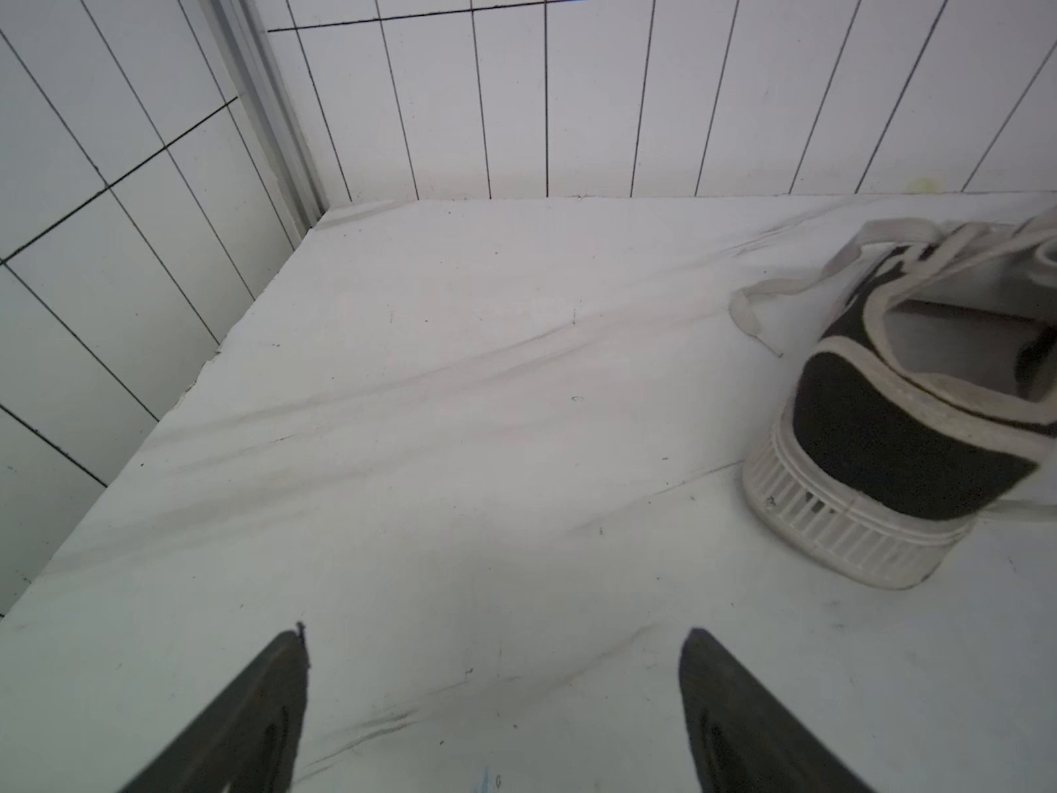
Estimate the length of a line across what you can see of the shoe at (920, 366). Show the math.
Real size ≈ 16.1 cm
Endpoints: (910, 218), (935, 569)
Size in pixels = √((935 − 910)² + (569 − 218)²) = 352 px
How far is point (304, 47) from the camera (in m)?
0.39
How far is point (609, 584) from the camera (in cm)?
18.8
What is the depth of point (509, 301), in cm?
31.4
